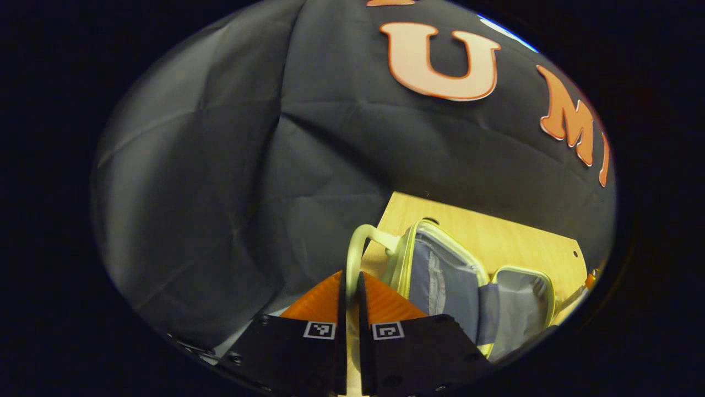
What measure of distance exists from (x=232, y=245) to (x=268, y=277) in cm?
28.9

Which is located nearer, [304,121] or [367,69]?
[367,69]

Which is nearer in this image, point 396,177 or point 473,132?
point 473,132

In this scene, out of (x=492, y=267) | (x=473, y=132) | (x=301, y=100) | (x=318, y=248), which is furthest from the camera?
(x=318, y=248)

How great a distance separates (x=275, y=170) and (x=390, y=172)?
0.396 m

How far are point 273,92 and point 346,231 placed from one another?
2.143 ft

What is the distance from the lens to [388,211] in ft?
1.755

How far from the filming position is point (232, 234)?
0.464m

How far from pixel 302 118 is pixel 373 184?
1.214 ft

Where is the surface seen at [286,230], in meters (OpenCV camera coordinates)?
(-0.259, 0.133, 0.656)

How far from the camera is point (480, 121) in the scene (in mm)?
352

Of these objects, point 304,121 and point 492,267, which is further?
point 304,121

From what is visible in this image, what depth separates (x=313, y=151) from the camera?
0.571 meters

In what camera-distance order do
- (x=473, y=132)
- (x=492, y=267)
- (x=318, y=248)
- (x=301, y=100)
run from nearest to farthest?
(x=492, y=267), (x=473, y=132), (x=301, y=100), (x=318, y=248)

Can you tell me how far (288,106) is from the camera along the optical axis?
479 millimetres

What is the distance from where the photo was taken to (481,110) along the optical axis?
32.6 centimetres

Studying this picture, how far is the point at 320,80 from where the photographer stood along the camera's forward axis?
413mm

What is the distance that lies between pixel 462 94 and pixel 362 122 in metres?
0.315

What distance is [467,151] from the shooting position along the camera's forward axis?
1.412 ft

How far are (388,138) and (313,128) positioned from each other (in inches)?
9.68

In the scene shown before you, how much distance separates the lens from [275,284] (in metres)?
0.699

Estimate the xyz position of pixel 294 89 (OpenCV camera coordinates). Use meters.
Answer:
(-0.186, -0.412, 0.445)

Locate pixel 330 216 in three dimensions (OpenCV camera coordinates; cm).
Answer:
(-8.3, 6.7, 67.7)
